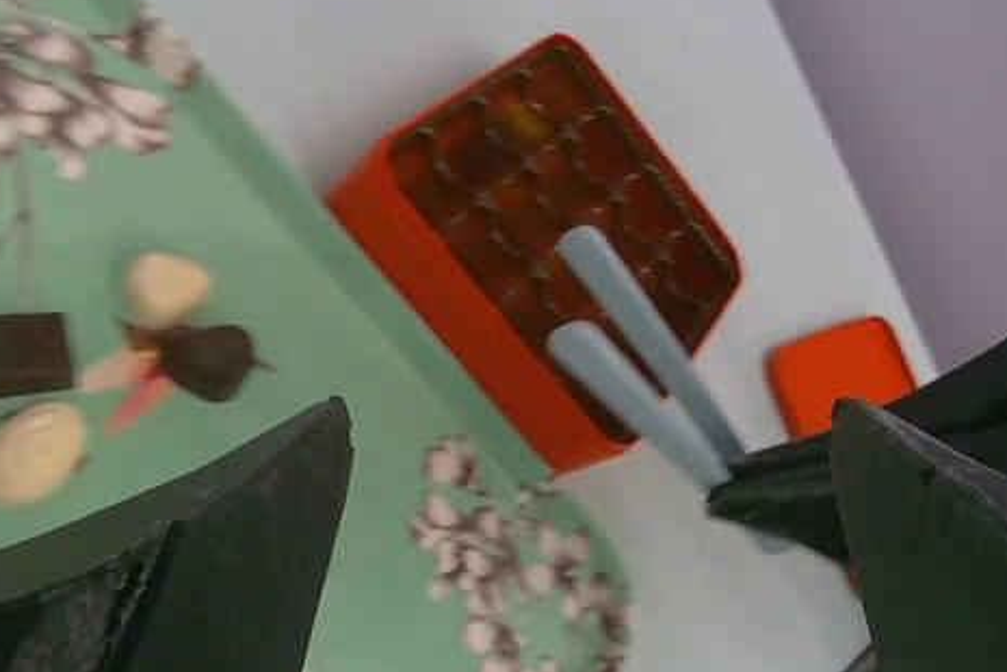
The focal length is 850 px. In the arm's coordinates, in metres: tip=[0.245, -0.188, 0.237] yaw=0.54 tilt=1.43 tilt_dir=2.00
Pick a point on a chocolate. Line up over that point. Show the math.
Chocolate: at (29, 360)
Spot straight below the gripper: (198, 605)
Error right in the picture ≈ -0.076 m
Error up in the picture ≈ 0.068 m
Picture right, in the arm's axes = (cos(yaw), sin(yaw)) = (cos(0.54), sin(0.54)) = (0.858, 0.514)
Picture up, in the arm's axes = (-sin(yaw), cos(yaw)) = (-0.514, 0.858)
Move = error right × picture right + error up × picture up = -0.076 × (0.858, 0.514) + 0.068 × (-0.514, 0.858) = (-0.100, 0.019) m
New position = tip + move = (0.245, -0.188) + (-0.100, 0.019) = (0.145, -0.169) m
Distance to move = √((-0.100)² + 0.019²) = 0.102 m
Already lined up (within 0.02 m)? 0.102 ≥ 0.02, so no
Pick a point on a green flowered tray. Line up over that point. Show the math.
Green flowered tray: at (471, 631)
Spot straight below the gripper: (198, 605)
Error right in the picture ≈ 0.116 m
Error up in the picture ≈ 0.003 m
Picture right, in the arm's axes = (cos(yaw), sin(yaw)) = (cos(0.54), sin(0.54)) = (0.858, 0.514)
Picture up, in the arm's axes = (-sin(yaw), cos(yaw)) = (-0.514, 0.858)
Move = error right × picture right + error up × picture up = 0.116 × (0.858, 0.514) + 0.003 × (-0.514, 0.858) = (0.098, 0.062) m
New position = tip + move = (0.245, -0.188) + (0.098, 0.062) = (0.343, -0.126) m
Distance to move = √(0.098² + 0.062²) = 0.116 m
Already lined up (within 0.02 m)? 0.116 ≥ 0.02, so no
